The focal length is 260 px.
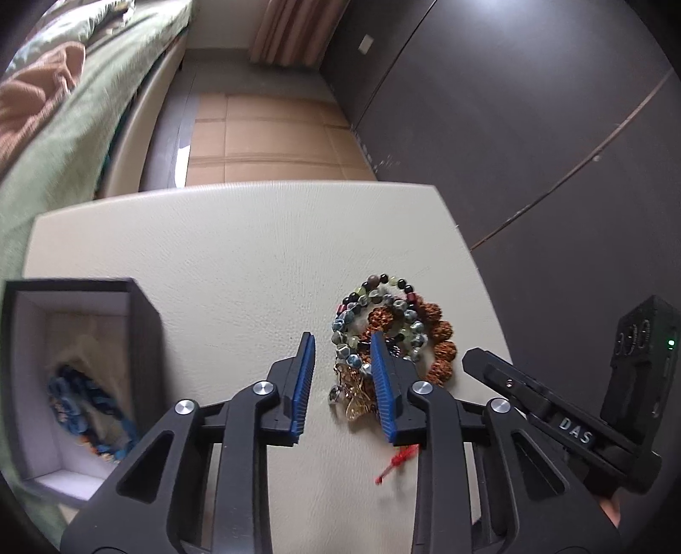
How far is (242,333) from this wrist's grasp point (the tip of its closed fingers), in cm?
6.8

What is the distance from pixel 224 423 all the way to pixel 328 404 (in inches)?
4.15

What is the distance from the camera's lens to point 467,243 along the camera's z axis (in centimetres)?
66.2

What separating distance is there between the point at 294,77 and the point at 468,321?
1539 millimetres

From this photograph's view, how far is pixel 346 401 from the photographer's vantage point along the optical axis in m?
0.161

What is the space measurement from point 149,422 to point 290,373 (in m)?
0.073

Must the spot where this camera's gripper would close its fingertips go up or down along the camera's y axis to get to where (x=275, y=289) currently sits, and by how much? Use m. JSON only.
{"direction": "up", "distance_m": 0.023}

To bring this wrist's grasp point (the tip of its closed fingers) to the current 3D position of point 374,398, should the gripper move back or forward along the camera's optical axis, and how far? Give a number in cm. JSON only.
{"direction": "forward", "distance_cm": 3.1}

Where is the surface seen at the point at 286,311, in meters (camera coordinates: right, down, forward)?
(-0.037, 0.026, 0.174)

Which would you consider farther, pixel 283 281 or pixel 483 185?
pixel 483 185

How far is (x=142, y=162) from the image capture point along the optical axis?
1.679 ft

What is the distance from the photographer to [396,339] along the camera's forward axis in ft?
0.577

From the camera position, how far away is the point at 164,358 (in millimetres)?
128

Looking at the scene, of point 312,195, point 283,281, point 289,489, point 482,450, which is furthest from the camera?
point 312,195

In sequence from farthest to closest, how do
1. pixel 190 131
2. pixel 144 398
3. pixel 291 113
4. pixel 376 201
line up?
1. pixel 291 113
2. pixel 190 131
3. pixel 376 201
4. pixel 144 398

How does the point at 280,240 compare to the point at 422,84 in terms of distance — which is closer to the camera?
the point at 280,240

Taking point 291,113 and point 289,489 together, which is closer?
point 289,489

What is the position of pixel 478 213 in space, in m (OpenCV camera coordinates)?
(0.368, -0.158, 0.619)

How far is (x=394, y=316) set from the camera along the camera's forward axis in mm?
186

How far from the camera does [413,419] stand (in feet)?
0.220

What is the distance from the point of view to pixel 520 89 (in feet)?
1.338

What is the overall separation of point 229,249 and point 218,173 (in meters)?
0.709

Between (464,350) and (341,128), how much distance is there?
1129 millimetres

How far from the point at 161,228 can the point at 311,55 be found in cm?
157.6

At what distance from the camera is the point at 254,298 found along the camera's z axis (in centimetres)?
16.9

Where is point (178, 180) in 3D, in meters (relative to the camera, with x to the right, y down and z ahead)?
(-0.508, -0.290, 0.669)

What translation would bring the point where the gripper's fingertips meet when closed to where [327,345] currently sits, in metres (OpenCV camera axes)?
(-0.008, 0.015, 0.044)
